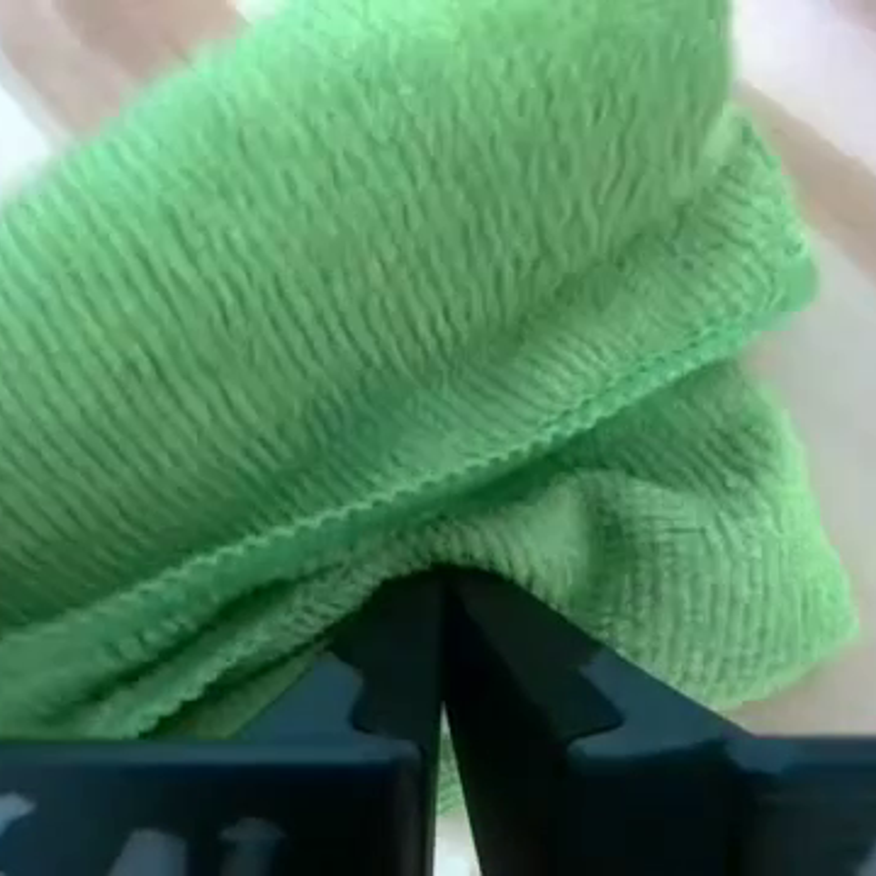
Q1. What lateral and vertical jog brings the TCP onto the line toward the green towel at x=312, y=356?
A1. Slide 0.6 inches to the left and 1.4 inches up.

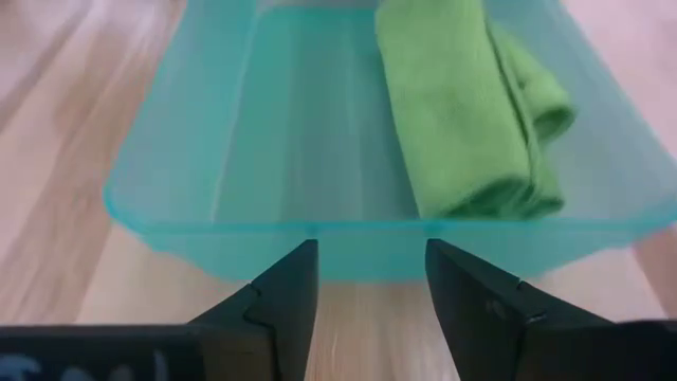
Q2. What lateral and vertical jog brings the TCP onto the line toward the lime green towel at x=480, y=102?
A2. Slide 2.2 inches to the right and 1.5 inches up.

